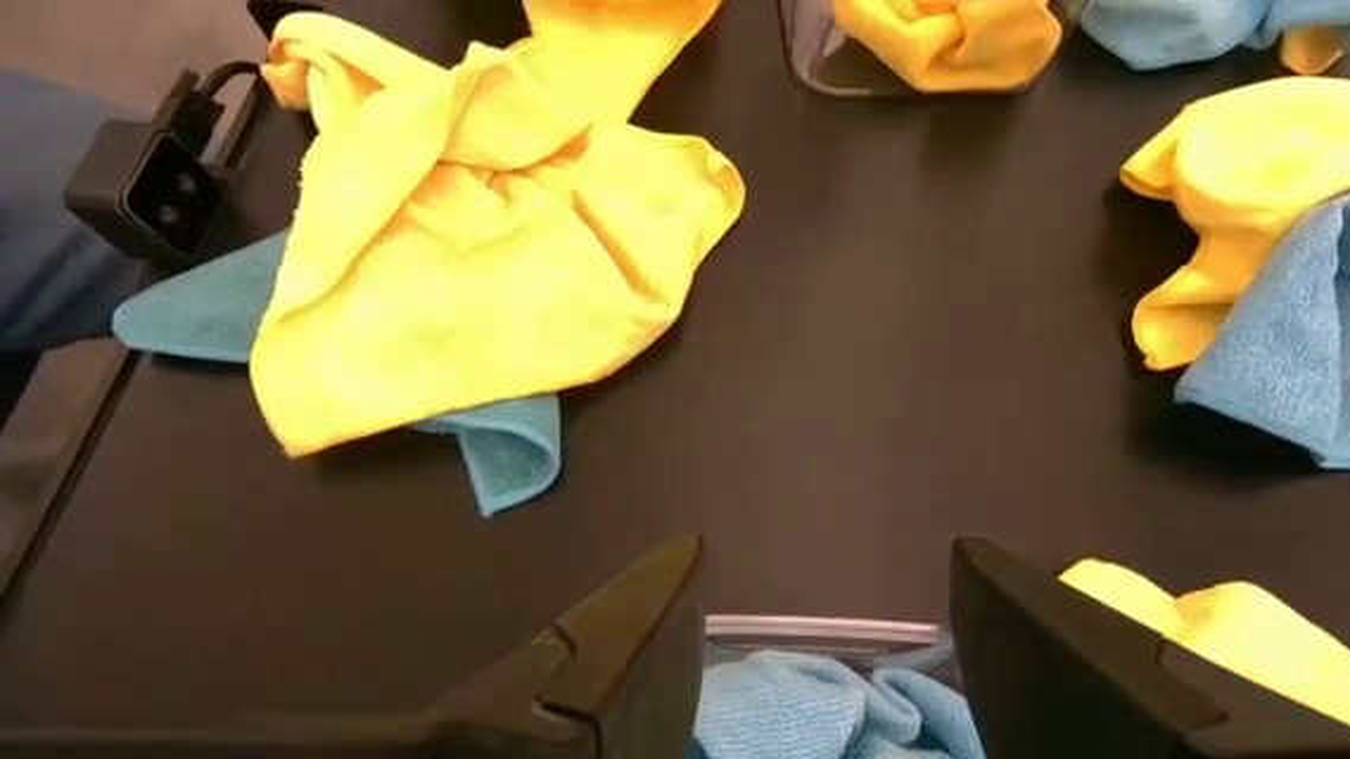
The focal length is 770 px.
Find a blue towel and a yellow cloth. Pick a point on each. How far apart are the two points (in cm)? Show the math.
Blue towel: at (193, 319), depth: about 32.3 cm
Yellow cloth: at (513, 221), depth: about 33.1 cm
Offset across the image: about 14.1 cm
Depth offset = 33.1 - 32.3 = 0.8 cm
Straight-line distance = sqrt(offset across the image^2 + depth offset^2) = sqrt(14.1^2 + 0.8^2) = 14.1 cm
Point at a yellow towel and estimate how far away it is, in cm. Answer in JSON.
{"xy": [1225, 620], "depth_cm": 30.9}
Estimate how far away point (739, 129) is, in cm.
41.6
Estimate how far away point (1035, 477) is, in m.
0.359
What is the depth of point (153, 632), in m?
0.302
